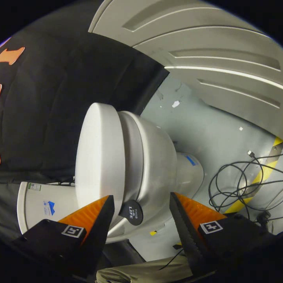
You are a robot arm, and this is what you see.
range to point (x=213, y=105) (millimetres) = 439
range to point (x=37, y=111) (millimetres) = 648
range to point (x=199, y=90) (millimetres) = 368
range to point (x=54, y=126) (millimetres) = 793
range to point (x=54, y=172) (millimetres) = 1014
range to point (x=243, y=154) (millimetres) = 385
